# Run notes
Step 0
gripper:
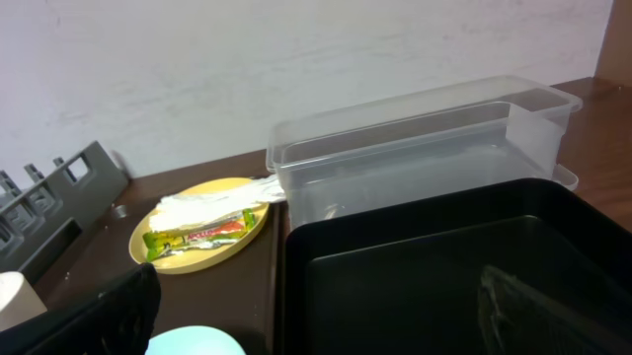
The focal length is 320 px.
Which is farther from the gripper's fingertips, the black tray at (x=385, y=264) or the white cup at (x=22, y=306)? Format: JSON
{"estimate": "white cup"}
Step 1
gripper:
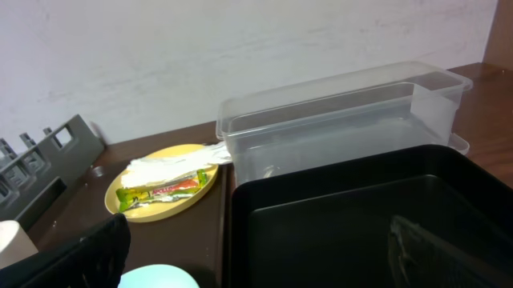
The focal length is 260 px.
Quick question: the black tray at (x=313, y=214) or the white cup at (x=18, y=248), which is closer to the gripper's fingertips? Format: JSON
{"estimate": "black tray"}
